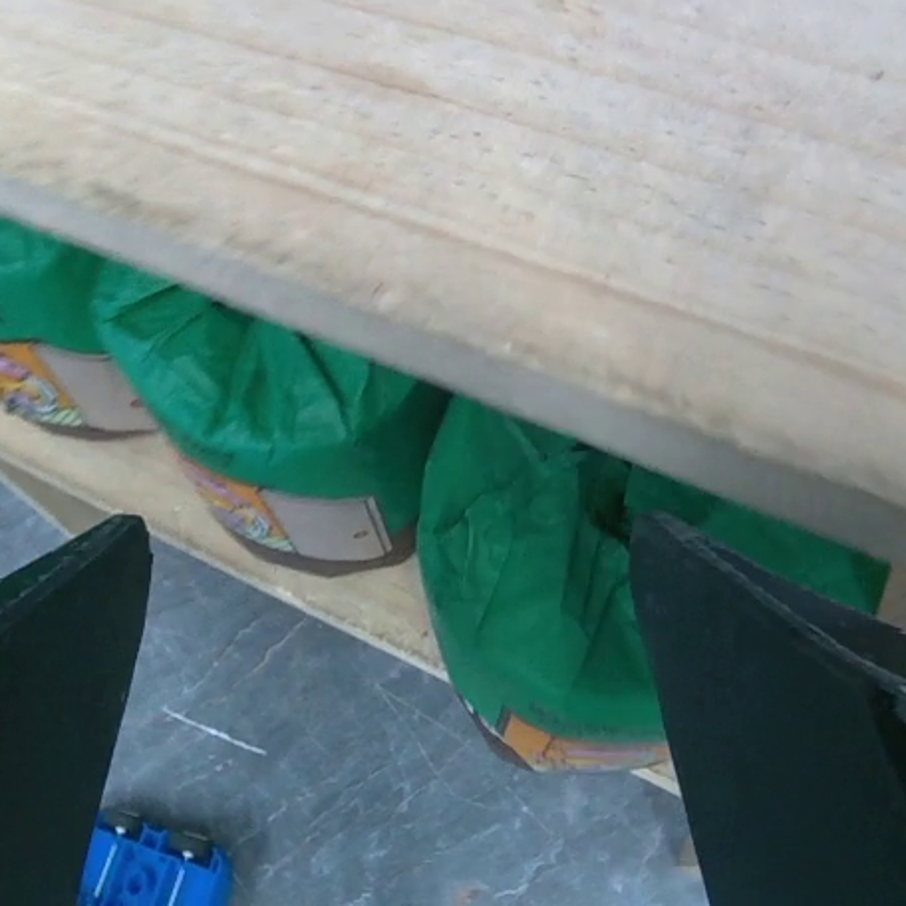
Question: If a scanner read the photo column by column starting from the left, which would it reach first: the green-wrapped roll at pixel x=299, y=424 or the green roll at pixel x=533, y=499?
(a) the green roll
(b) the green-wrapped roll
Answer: (b) the green-wrapped roll

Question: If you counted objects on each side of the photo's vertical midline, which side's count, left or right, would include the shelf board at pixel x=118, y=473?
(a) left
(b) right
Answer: (a) left

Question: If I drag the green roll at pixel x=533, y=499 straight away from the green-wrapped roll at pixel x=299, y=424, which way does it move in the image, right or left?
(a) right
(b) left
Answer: (a) right

